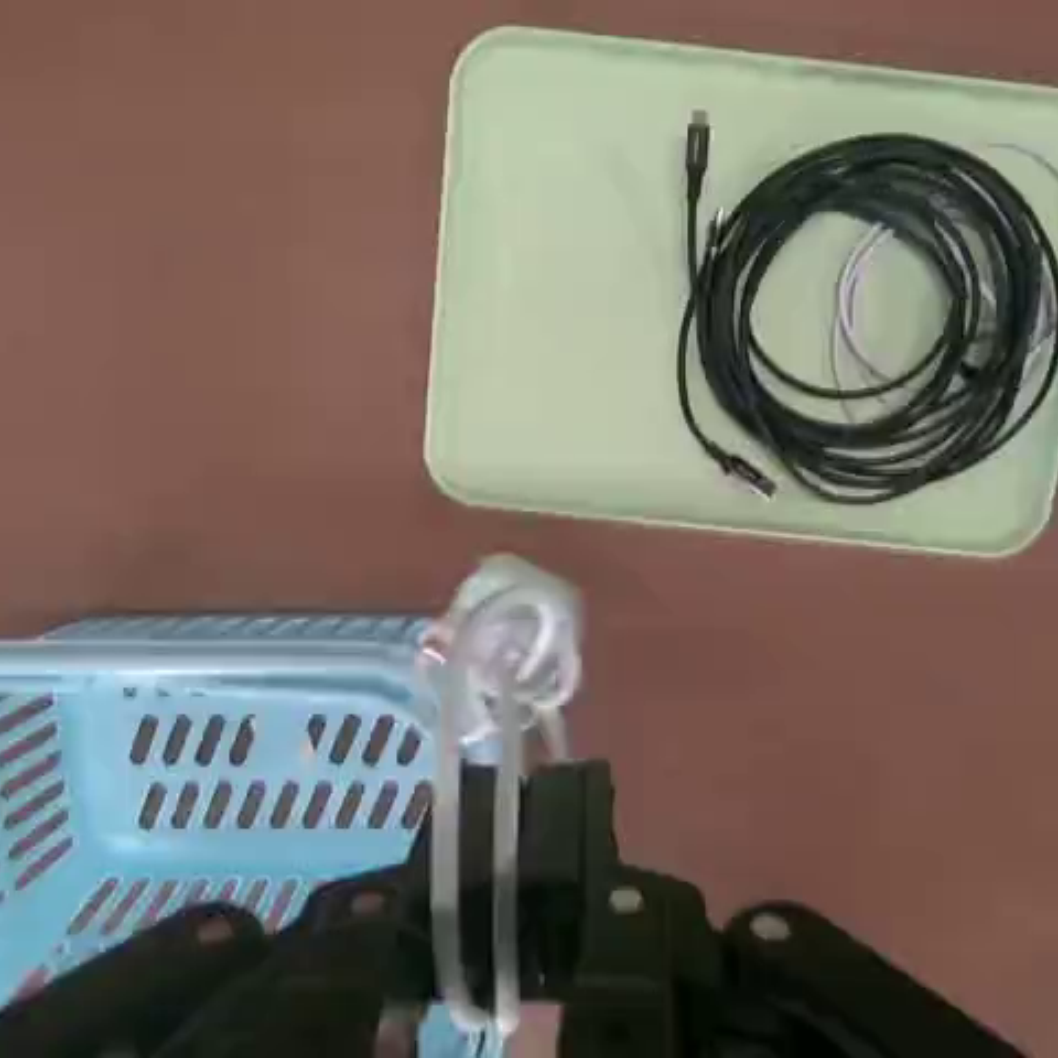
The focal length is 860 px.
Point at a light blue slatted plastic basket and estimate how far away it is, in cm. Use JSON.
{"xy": [95, 776], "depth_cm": 55.0}
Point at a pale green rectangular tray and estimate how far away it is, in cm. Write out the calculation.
Location: (560, 281)
Opposite edges: (741, 532), (793, 61)
Apparent size = √((793 - 741)² + (532 - 61)²) = 474 px
Physical size ≈ 26.8 cm
Depth = focal length × physical size / apparent size = 860 × 26.8 / 474 = 48.6 cm
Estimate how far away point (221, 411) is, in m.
0.51
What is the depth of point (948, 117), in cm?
47.8
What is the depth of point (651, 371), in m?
0.51
